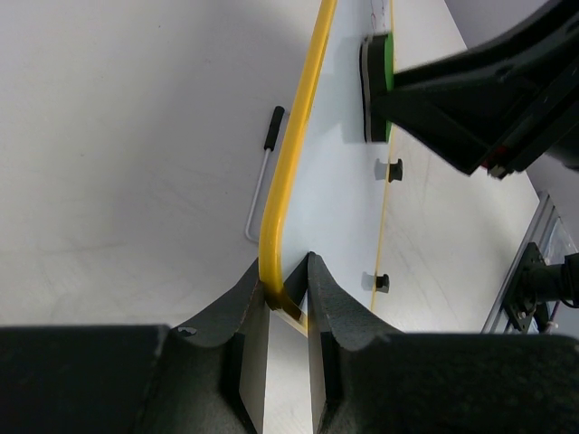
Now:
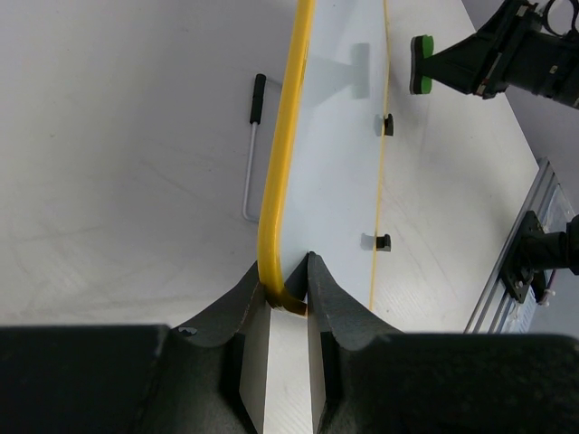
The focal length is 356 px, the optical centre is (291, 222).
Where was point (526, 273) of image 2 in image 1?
[529, 304]
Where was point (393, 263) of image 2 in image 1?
[399, 291]
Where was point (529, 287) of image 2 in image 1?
[532, 319]
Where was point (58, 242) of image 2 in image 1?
[81, 256]
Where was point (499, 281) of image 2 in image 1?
[502, 311]
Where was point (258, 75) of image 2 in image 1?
[277, 107]
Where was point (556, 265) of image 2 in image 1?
[560, 297]
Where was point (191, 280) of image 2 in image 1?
[204, 299]
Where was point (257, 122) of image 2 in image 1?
[270, 149]
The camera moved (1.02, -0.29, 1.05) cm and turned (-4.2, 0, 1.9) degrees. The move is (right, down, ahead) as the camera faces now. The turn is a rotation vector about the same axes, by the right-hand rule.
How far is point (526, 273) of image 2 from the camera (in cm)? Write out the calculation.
Same point in image 1: (529, 304)
Lens distortion: small
Corrected for the turn = (529, 304) rotated by (4.2, 0, -1.9) degrees = (528, 269)
Disparity in y = 269 - 273 = -4 px, too small to triangulate
Depth by eye: about 59.4 cm
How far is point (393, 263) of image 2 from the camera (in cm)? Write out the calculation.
Same point in image 1: (399, 291)
Lens distortion: small
Corrected for the turn = (399, 291) rotated by (4.2, 0, -1.9) degrees = (400, 261)
Disparity in x = 400 - 393 = 7 px, too small to triangulate
Depth by eye: about 41.5 cm
